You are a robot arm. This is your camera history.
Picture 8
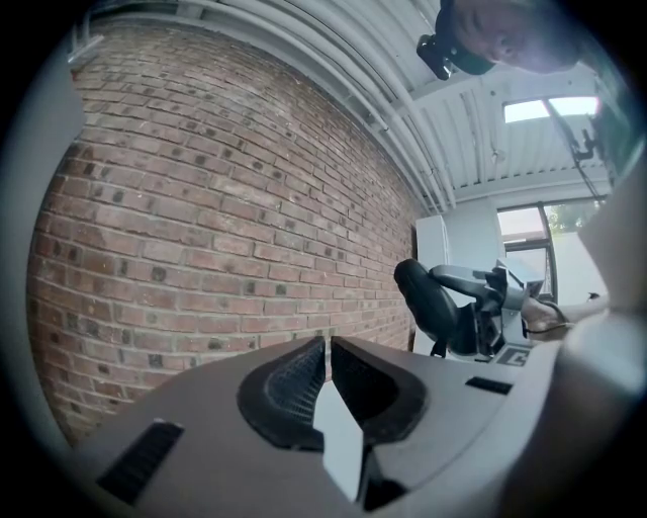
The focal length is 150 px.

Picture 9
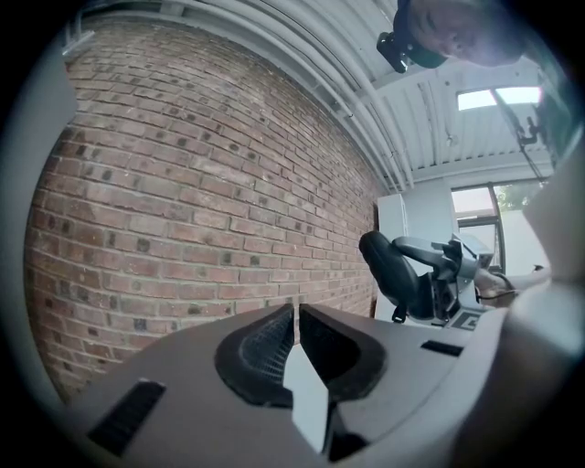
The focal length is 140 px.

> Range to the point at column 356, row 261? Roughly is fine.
Estimated at 105 cm.
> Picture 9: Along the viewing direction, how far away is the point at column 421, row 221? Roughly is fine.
179 cm.
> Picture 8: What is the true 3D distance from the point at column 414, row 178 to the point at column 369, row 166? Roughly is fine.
Approximately 125 cm.
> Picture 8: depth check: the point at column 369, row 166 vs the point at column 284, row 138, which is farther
The more distant is the point at column 369, row 166.
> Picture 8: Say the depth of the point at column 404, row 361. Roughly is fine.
6 cm, roughly.
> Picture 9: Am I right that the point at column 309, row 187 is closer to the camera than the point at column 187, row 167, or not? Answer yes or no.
no
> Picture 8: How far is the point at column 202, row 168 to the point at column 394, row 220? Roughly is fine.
About 126 cm.
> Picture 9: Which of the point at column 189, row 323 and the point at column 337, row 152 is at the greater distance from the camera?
The point at column 337, row 152 is further away.
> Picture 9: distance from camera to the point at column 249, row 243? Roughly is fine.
Somewhere near 49 cm.
